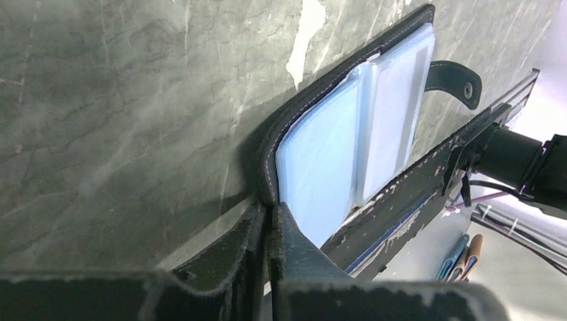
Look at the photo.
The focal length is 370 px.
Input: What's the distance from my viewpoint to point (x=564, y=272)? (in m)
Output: 0.68
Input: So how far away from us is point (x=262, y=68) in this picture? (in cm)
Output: 13
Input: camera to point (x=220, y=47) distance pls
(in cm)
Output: 12
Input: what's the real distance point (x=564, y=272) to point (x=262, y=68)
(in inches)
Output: 32
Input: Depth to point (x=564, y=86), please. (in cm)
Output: 62
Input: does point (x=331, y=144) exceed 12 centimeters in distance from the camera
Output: yep
